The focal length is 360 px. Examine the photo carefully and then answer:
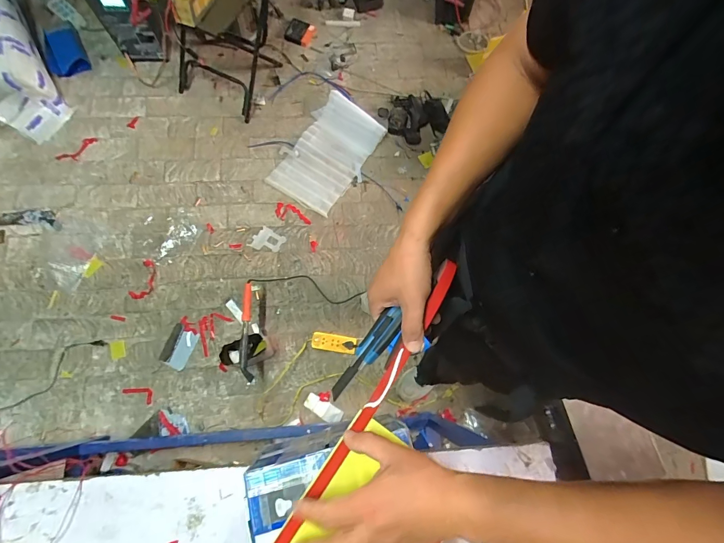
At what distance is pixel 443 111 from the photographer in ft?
4.855

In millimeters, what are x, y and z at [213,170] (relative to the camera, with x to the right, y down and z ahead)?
(-648, -441, 1550)

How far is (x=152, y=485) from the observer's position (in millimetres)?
600

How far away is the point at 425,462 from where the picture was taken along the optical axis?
376mm

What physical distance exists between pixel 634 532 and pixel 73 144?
2094 mm

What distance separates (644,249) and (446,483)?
275mm

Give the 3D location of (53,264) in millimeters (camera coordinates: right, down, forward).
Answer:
(-1194, -27, 1377)

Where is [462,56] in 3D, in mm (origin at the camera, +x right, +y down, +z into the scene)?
(501, -1074, 1779)

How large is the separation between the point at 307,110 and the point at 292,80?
0.199m

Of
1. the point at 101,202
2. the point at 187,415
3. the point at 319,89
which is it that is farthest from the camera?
the point at 319,89

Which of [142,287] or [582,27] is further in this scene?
[142,287]

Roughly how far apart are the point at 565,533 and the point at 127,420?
1436mm

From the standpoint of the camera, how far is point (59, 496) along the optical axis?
58.6 centimetres

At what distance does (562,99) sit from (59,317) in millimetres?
1703

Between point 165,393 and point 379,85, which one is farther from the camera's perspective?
point 379,85

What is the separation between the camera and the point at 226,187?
1526 mm

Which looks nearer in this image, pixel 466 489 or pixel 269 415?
pixel 466 489

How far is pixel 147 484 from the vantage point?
0.599 m

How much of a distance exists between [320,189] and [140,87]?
3.321 feet

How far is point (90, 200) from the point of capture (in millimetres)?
1495

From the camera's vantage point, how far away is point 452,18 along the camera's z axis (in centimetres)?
171.1

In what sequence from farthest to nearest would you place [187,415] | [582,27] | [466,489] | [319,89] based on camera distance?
[319,89], [187,415], [466,489], [582,27]

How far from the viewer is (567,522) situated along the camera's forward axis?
30.6 centimetres
